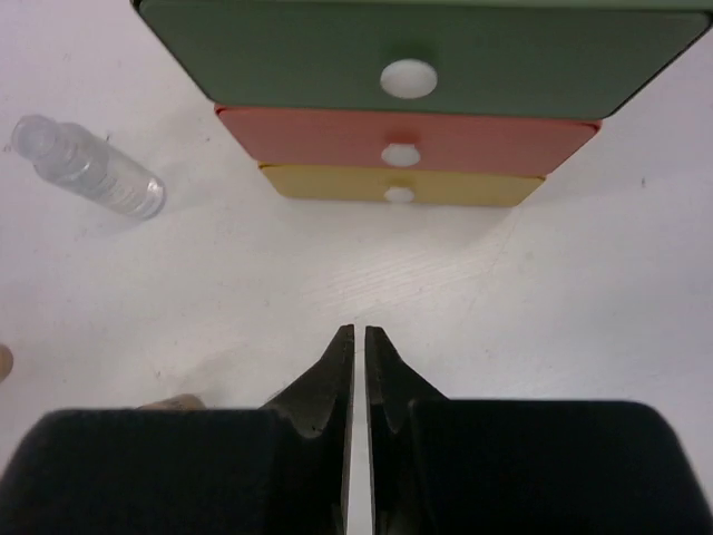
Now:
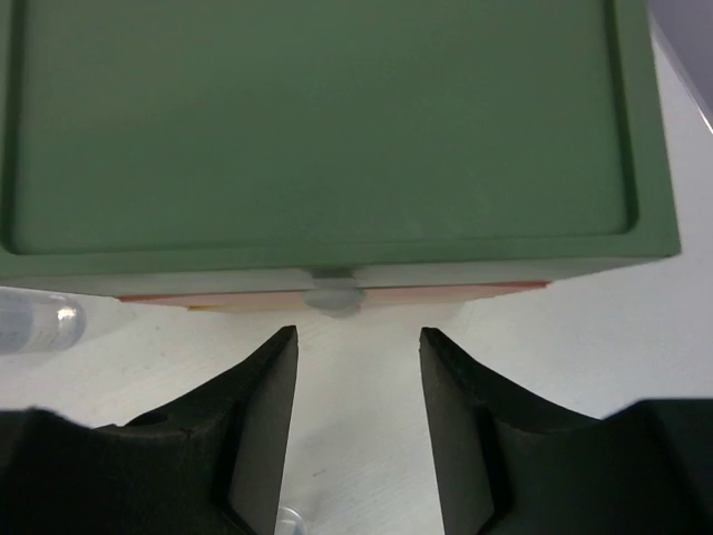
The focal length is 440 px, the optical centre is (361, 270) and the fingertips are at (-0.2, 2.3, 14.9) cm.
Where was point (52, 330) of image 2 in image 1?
[142, 193]
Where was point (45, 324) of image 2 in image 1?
[137, 184]
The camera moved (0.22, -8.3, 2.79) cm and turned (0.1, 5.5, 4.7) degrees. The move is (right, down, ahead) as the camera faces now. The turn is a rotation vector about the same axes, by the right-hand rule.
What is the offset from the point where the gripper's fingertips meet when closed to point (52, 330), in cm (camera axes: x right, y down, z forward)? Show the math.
Same point in image 1: (142, 193)
Lens distortion: small
Corrected for the turn = (142, 193) rotated by (-0.1, -5.5, -4.7) degrees = (81, 211)
Disparity in y = 211 - 330 = -119 px
Pixels from centre = 211 - 270 = -59 px
Depth = (focal length · move down - pixels from centre · move ahead) / disparity = (440 · (-8.3) - (-59) · 2.79) / (-119) = (-3652 - (-164.61)) / (-119) = -3487.39 / (-119) = 29.3 cm
Right of the camera ≈ -20.9 cm
Down from the camera ≈ 4.0 cm
Offset = (right, down, depth) - fingertips = (-20.9, 4.0, 29.3) - (-0.2, 2.3, 14.9) = (-20.7, 1.7, 14.4) cm
Between the fingers? no
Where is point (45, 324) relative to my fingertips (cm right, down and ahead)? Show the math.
Same point in image 1: (137, 184)
Lens distortion: small
Corrected for the turn = (137, 184) rotated by (-0.1, -5.5, -4.7) degrees = (74, 201)
Disparity in y = 201 - 324 = -123 px
Pixels from centre = 201 - 270 = -69 px
Depth = (focal length · move down - pixels from centre · move ahead) / disparity = (440 · (-8.3) - (-69) · 2.79) / (-123) = (-3652 - (-192.51)) / (-123) = -3459.49 / (-123) = 28.1 cm
Right of the camera ≈ -20.5 cm
Down from the camera ≈ 3.5 cm
Offset = (right, down, depth) - fingertips = (-20.5, 3.5, 28.1) - (-0.2, 2.3, 14.9) = (-20.3, 1.2, 13.2) cm
Between the fingers? no
